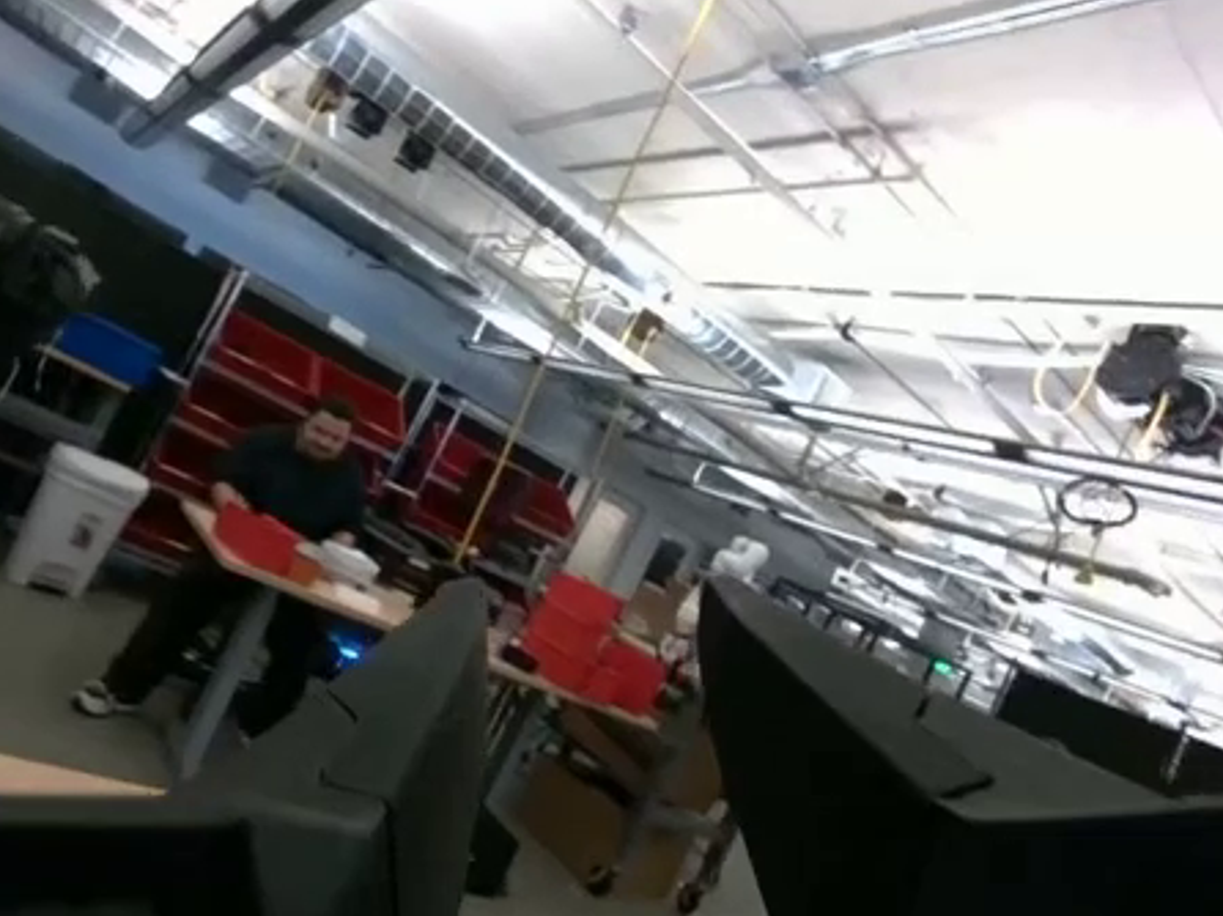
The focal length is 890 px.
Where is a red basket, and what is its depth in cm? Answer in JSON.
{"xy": [256, 536], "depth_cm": 243.4}
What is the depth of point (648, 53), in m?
3.23
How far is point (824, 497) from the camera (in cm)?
506.3
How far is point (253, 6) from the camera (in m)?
2.80
